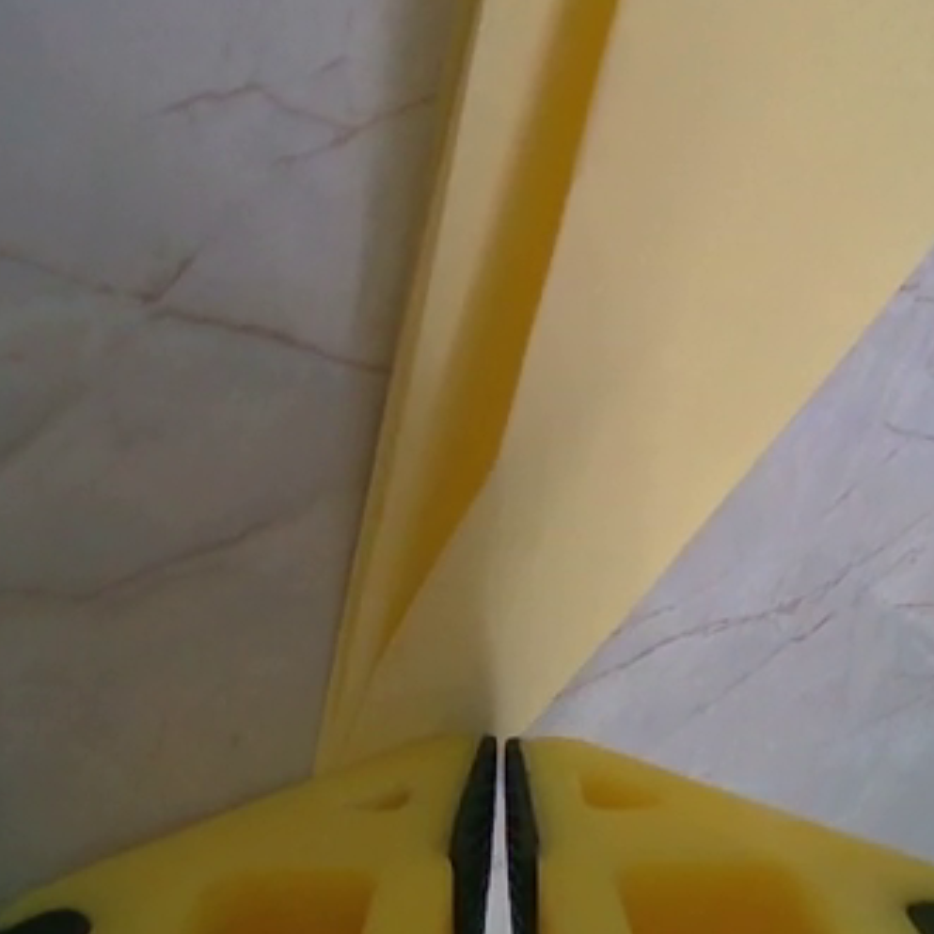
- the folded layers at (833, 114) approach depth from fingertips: 26 mm
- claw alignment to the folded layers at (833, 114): Right by 29 mm, up by 51 mm
